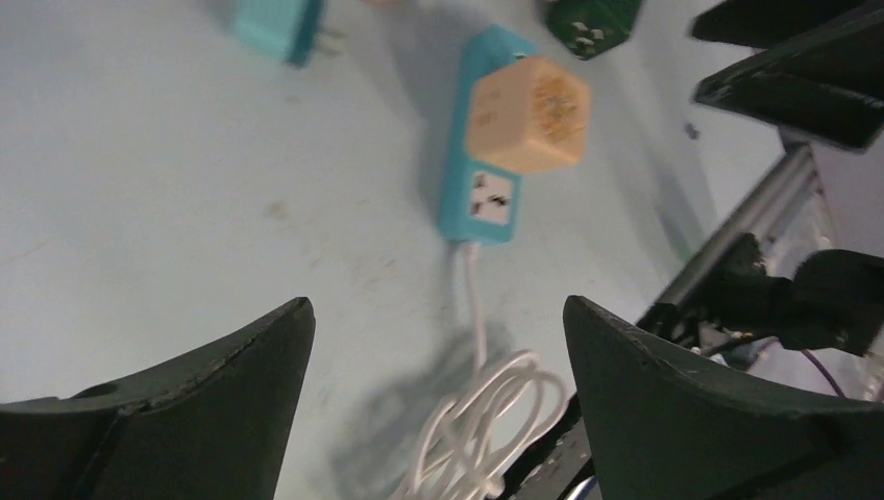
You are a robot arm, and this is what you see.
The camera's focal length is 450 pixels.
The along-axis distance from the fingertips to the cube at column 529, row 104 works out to 151 millimetres.
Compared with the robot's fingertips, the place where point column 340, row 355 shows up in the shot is lower.
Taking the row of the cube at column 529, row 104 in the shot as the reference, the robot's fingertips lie below it.
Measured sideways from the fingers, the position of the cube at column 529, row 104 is 52 millimetres right.
